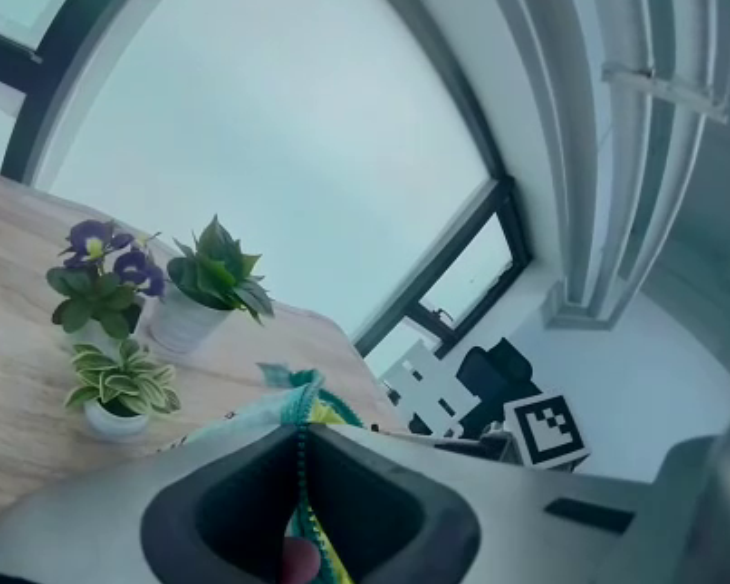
nearer to lens (the spot at <229, 379> / the spot at <444, 223>): the spot at <229, 379>
the spot at <67, 282> depth: 13.1 cm
the spot at <477, 416> depth estimate: 167.3 cm
the spot at <102, 296> range from camera: 15.1 cm
the spot at <140, 223> distance from lens: 66.5 cm
the spot at <495, 318> camera distance: 210.6 cm
